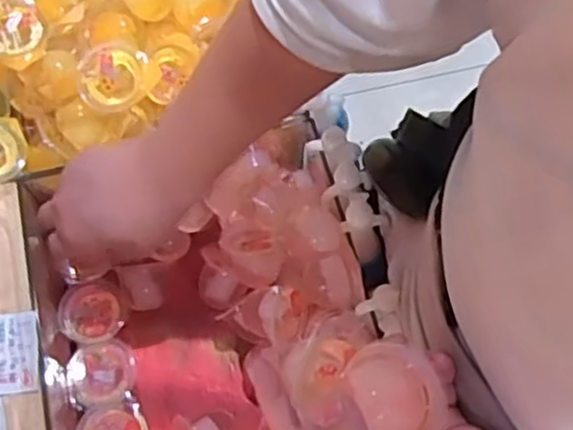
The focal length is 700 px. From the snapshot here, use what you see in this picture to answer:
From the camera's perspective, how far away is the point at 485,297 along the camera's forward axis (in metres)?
0.340

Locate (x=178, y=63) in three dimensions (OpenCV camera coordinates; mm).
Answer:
(-89, -125, 578)

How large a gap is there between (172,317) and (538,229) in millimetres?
387

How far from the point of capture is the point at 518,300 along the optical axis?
31.2 centimetres

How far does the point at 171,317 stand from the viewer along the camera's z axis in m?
0.614

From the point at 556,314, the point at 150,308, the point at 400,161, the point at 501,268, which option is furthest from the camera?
the point at 150,308

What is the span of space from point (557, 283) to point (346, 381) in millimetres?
113

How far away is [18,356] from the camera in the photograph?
0.512 m

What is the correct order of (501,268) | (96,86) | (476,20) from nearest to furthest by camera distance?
(501,268)
(476,20)
(96,86)

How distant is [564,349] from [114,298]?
41.0cm

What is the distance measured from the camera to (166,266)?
0.619 metres

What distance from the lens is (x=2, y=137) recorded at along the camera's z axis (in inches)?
22.46

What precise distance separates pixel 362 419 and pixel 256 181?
10.85 inches

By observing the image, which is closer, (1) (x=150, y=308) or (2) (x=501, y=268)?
(2) (x=501, y=268)

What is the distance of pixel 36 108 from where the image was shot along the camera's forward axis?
60.8 cm

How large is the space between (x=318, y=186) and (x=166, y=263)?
0.150 metres

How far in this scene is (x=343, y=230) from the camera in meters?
0.550

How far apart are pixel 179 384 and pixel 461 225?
0.324 m

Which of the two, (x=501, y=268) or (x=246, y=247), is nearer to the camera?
(x=501, y=268)

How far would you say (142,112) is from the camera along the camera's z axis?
0.586m

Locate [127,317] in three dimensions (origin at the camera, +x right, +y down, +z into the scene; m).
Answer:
(-0.137, 0.088, 0.604)

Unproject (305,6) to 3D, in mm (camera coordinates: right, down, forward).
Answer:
(11, -114, 385)

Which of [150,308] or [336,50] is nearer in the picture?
[336,50]
